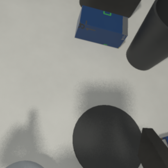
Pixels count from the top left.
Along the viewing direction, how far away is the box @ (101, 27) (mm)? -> Approximately 290 mm.
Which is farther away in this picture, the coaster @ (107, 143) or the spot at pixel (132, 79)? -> The spot at pixel (132, 79).
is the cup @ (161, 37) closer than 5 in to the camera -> Nope.
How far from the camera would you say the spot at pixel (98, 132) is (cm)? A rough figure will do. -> Approximately 25 cm.
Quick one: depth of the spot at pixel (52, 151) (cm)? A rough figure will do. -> Approximately 23 cm.
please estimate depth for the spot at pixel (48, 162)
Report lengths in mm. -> Approximately 227 mm.
